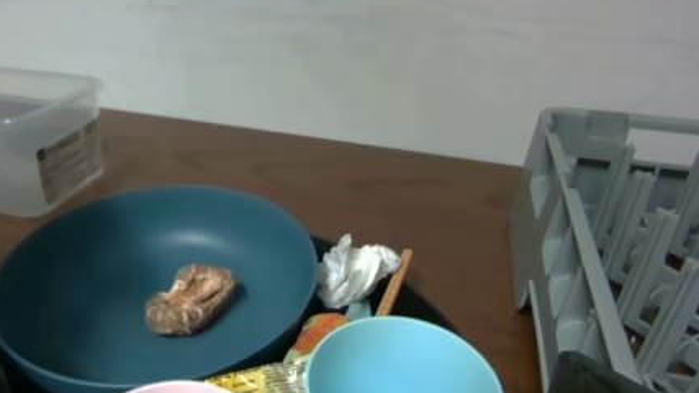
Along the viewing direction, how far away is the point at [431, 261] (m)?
approximately 0.441 m
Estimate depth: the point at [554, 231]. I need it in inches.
approximately 14.0 in
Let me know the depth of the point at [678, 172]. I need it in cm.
approximately 45.8 cm
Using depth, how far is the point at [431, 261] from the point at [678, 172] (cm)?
approximately 20.8 cm
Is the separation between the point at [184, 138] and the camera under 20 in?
no
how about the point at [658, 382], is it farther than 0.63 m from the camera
no
